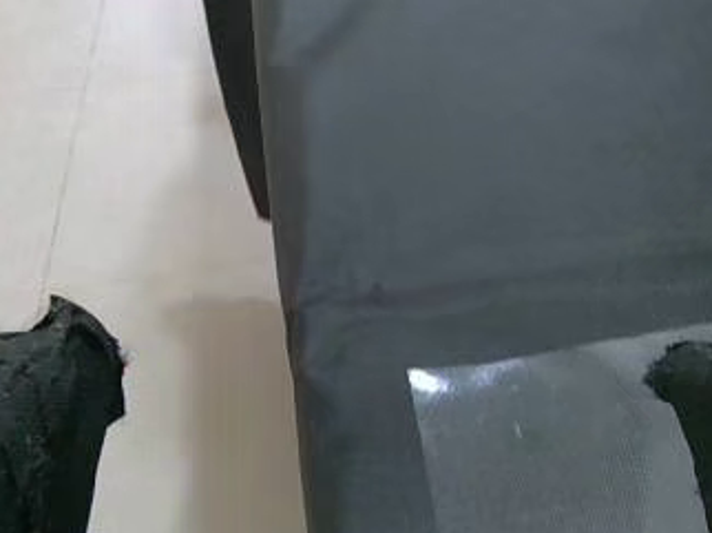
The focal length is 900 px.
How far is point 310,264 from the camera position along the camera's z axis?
0.623 feet

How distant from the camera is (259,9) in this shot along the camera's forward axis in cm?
27.7

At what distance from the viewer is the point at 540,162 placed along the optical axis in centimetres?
20.6

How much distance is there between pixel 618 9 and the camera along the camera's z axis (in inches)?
9.94

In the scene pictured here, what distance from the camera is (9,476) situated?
0.072 meters

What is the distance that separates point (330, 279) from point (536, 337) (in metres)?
0.043

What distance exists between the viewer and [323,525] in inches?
5.76

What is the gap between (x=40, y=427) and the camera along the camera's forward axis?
0.258 ft

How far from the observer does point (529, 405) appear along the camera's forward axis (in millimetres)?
156

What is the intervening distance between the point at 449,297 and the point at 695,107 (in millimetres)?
86

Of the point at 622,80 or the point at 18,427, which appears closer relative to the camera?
the point at 18,427

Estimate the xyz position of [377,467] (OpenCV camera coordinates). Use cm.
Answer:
(0.3, 3.4, 15.1)

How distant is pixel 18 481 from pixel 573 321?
0.118 meters

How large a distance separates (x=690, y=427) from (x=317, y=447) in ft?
0.244

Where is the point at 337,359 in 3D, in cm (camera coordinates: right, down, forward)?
(-0.4, 1.7, 16.9)

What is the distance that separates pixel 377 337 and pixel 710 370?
8.5 centimetres

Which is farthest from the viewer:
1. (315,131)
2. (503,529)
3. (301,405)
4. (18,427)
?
(315,131)

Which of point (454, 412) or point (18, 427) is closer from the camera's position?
point (18, 427)

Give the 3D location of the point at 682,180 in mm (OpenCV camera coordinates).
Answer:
(71, -19, 197)

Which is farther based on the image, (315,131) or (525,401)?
(315,131)

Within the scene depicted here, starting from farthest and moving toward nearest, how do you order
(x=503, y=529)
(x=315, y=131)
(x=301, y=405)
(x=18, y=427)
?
(x=315, y=131), (x=301, y=405), (x=503, y=529), (x=18, y=427)

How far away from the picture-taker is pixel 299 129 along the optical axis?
22.4 cm

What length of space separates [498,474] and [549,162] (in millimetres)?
84
